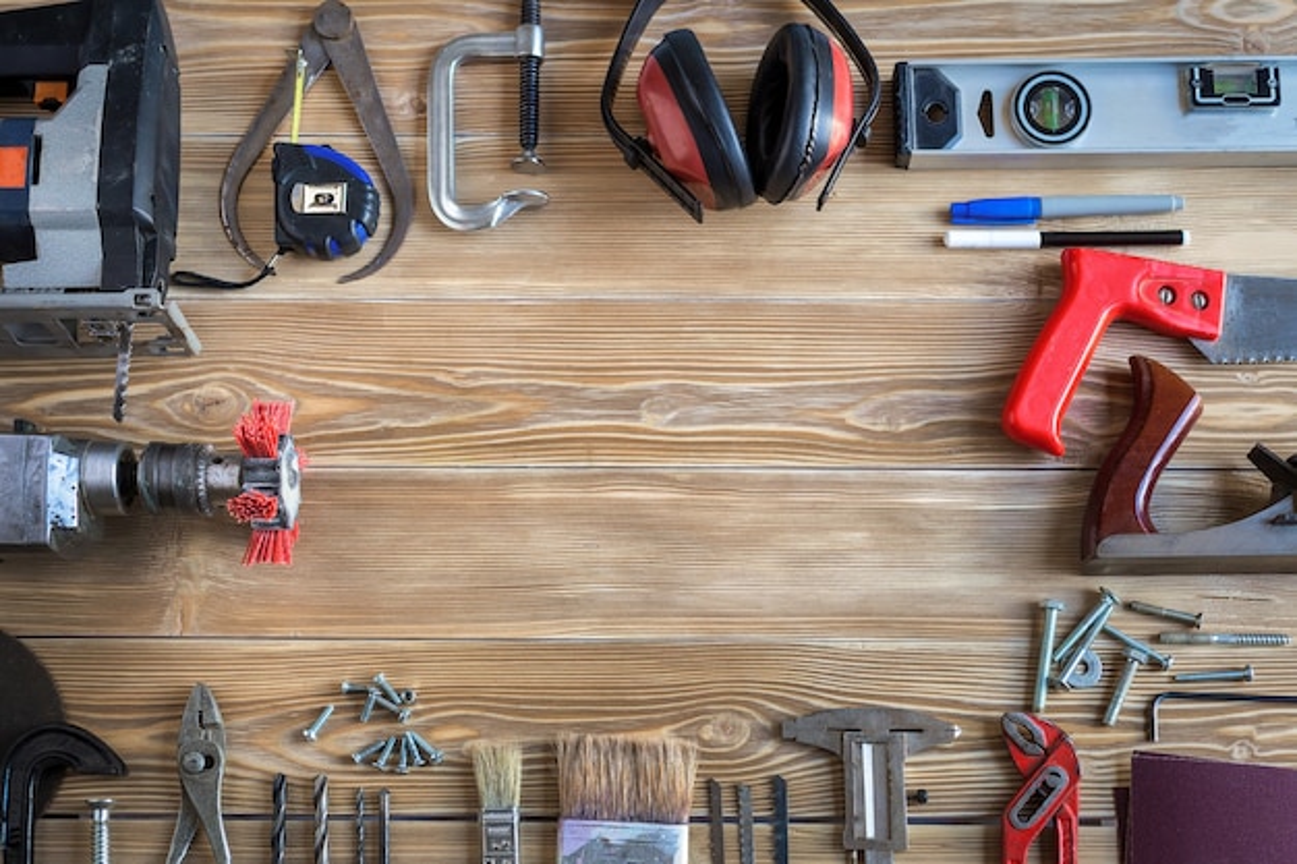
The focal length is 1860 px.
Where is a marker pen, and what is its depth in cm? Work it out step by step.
Location: (1061, 239)
Edges: (945, 239), (1188, 239)
Size in the image = 1188 - 945 = 243 px
True size ~ 14.2 cm
Distance = focal length * true size / size in the image = 1860 * 14.2 / 243 = 108.7 cm
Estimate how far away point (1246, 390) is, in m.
1.085
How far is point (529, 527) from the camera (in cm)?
107.6
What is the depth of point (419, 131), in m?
1.117
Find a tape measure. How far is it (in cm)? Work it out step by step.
Location: (322, 202)
Edges: (284, 144), (355, 251)
Size in the image = sqrt((355 - 284)**2 + (251 - 144)**2) = 128 px
True size ~ 7.5 cm
Distance = focal length * true size / size in the image = 1860 * 7.5 / 128 = 109.0 cm
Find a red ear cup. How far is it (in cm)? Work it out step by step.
Location: (693, 123)
Edges: (659, 44), (730, 208)
Size in the image = sqrt((730 - 659)**2 + (208 - 44)**2) = 179 px
True size ~ 9.8 cm
Distance = focal length * true size / size in the image = 1860 * 9.8 / 179 = 101.8 cm
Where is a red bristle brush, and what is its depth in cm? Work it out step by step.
Location: (268, 483)
Edges: (266, 402), (270, 562)
Size in the image = sqrt((270 - 266)**2 + (562 - 402)**2) = 160 px
True size ~ 8.8 cm
Distance = focal length * true size / size in the image = 1860 * 8.8 / 160 = 102.3 cm
